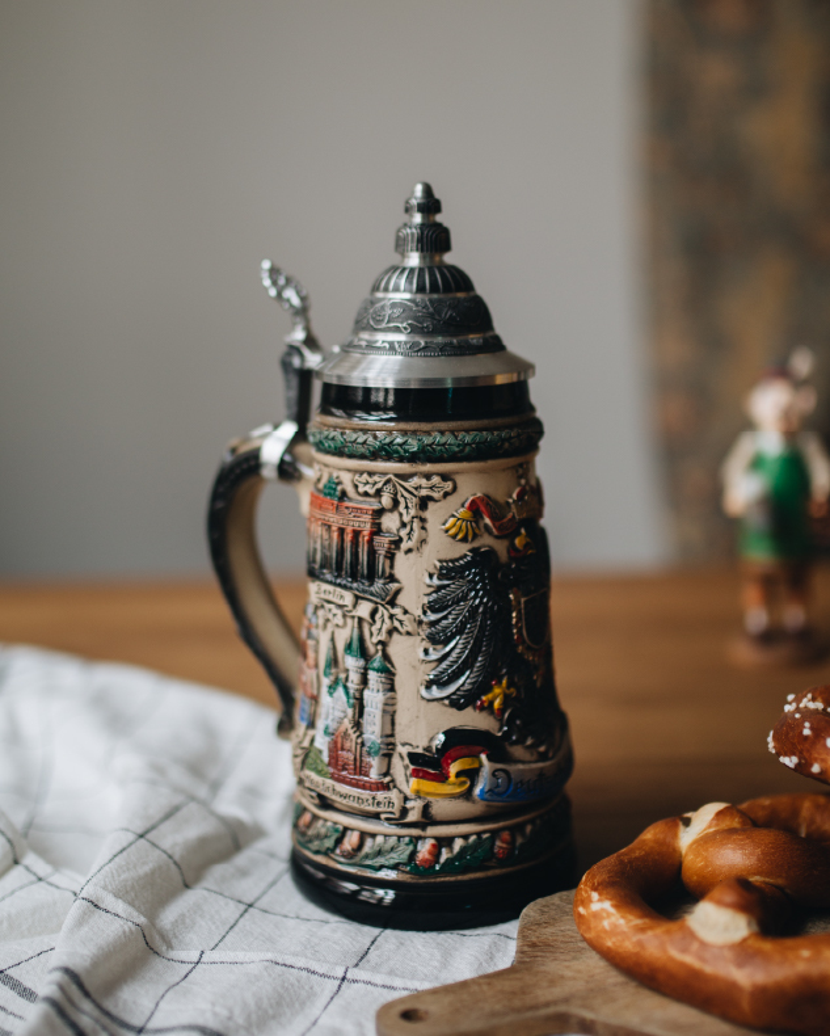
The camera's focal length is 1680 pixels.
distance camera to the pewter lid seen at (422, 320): 53 cm.
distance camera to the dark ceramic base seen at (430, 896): 54 cm.
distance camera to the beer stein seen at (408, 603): 53 cm.
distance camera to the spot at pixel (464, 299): 54 cm.
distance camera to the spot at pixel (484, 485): 53 cm.
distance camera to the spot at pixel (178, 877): 57 cm.
